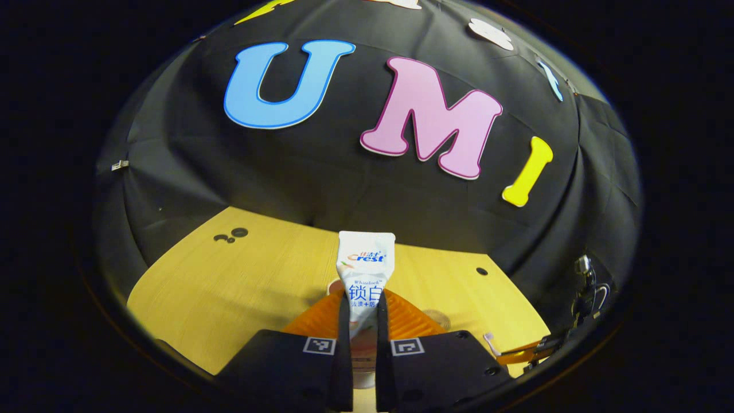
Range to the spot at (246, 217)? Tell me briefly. Approximately 50 centimetres.
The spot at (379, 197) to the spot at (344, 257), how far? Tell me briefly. 36 centimetres
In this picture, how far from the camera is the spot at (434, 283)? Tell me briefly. Its depth is about 45 centimetres.
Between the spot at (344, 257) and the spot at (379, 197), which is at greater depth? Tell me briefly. I'd go with the spot at (379, 197).
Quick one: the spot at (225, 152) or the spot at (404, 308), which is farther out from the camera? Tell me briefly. The spot at (225, 152) is further.
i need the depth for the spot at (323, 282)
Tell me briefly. Close to 37 centimetres.
